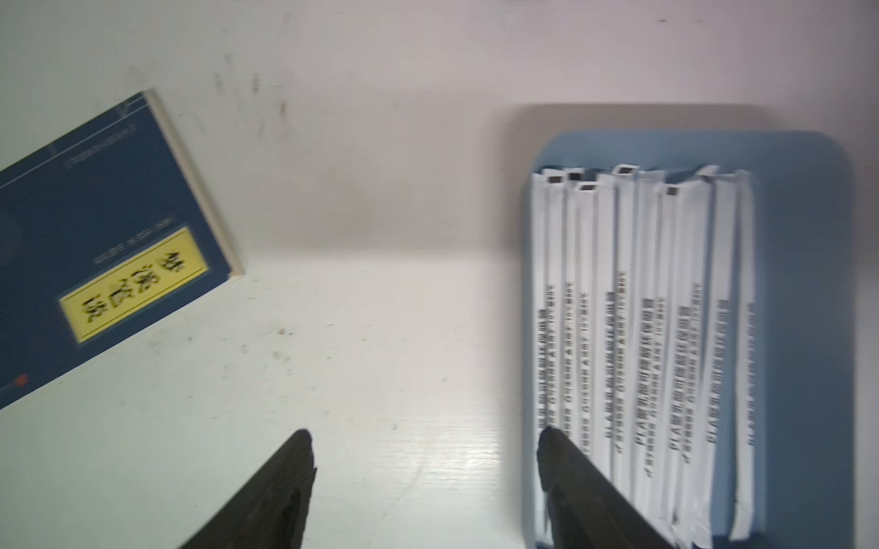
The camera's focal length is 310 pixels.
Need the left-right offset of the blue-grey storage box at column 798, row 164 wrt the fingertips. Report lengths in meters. 0.225 meters to the right
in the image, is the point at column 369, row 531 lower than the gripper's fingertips Yes
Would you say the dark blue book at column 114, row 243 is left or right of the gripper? Left
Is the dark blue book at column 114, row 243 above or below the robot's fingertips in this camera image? Above
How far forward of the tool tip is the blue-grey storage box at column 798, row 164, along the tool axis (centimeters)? About 13.5 centimeters
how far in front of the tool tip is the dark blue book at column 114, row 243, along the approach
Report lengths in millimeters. About 123 millimeters
